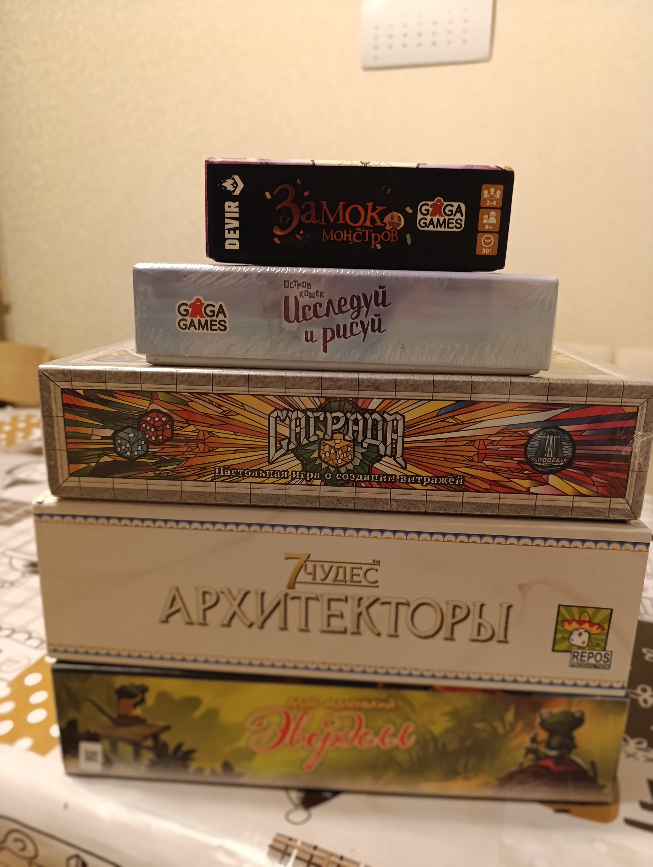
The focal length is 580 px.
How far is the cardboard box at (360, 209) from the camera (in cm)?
31.0
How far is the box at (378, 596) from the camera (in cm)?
36.1
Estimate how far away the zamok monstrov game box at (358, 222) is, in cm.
31.0
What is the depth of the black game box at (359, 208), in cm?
31.0
